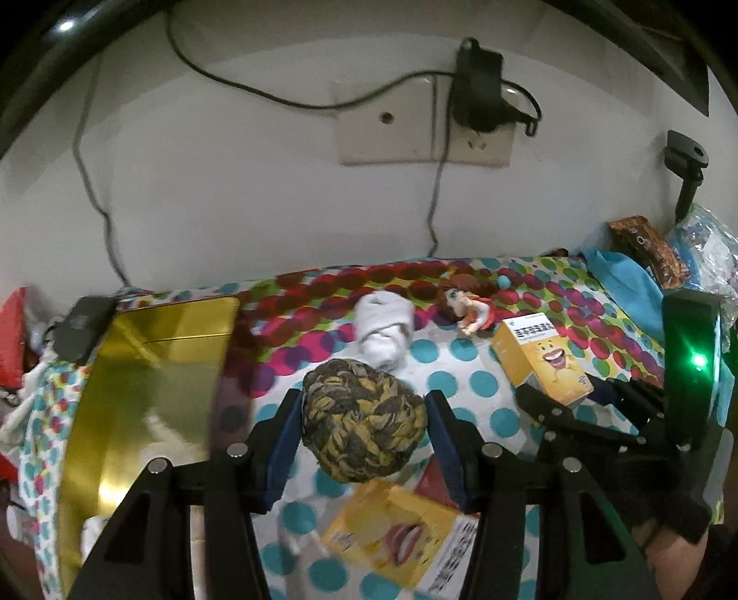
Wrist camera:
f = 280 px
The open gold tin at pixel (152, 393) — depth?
20 cm
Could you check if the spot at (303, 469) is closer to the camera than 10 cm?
no
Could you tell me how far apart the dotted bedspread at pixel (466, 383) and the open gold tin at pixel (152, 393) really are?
28 cm
